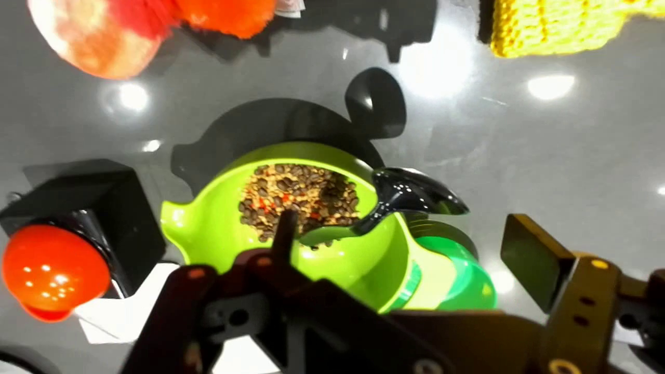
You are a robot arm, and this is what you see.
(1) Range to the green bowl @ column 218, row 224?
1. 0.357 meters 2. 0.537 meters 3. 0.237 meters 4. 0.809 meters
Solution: 1
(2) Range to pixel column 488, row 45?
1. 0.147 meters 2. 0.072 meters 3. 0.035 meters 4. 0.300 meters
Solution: 4
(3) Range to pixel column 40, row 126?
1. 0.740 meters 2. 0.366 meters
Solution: 2
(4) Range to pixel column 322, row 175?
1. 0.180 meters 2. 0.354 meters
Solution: 2
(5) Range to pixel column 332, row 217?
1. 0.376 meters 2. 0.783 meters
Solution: 1
